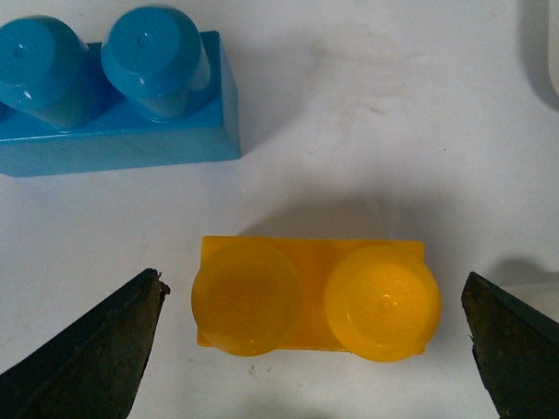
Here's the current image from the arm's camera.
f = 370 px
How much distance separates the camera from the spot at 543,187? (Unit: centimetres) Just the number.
14.8
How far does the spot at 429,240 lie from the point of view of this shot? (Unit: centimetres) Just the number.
14.4
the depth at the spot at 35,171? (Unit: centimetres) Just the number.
14.2
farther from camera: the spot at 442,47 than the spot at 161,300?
Yes.
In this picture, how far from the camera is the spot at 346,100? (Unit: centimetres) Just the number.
15.5
